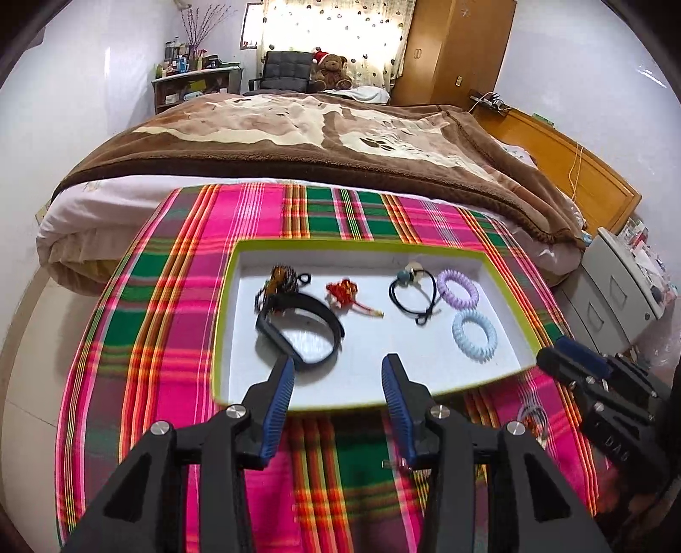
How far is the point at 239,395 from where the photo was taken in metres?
0.158

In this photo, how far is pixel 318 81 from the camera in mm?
1848

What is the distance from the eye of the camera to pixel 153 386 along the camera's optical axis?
0.145 metres

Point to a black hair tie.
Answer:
(416, 294)

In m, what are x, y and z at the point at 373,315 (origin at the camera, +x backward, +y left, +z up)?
(-0.229, -0.029, -0.035)

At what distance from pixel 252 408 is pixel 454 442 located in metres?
0.065

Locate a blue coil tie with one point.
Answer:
[473,335]

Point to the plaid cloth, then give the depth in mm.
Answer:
(170,273), 222 mm

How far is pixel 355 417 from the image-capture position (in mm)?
165

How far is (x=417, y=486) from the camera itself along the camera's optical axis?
0.133m

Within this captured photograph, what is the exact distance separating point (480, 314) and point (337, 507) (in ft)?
0.727

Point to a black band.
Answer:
(306, 329)

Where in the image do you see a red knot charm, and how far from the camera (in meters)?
(345, 292), 0.224 meters

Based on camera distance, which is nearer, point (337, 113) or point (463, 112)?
point (337, 113)

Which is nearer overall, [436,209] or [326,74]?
[436,209]

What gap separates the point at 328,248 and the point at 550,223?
2.628ft

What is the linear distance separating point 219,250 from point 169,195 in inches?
6.78

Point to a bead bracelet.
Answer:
[279,277]

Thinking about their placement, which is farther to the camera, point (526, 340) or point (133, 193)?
point (133, 193)

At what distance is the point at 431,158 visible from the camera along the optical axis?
843mm

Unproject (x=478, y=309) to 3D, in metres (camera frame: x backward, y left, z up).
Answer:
(-0.261, -0.152, -0.034)

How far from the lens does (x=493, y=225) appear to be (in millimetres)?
410

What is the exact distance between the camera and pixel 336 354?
7.71 inches
